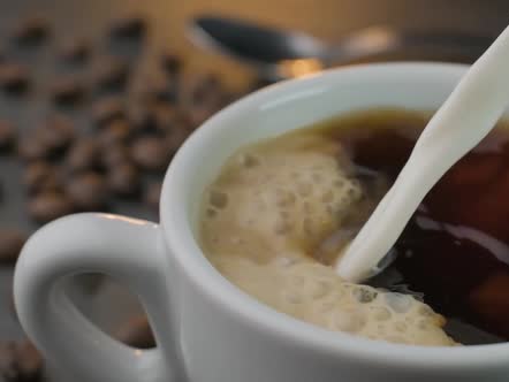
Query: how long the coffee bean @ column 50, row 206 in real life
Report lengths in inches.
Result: 0.4 inches.
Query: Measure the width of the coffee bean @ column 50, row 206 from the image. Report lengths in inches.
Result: 0.3 inches.
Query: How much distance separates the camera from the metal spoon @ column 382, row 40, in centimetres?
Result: 40.8 centimetres.
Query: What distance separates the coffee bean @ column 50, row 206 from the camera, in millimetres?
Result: 346 millimetres.
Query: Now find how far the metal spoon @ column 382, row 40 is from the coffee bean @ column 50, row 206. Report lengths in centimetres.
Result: 11.0 centimetres.
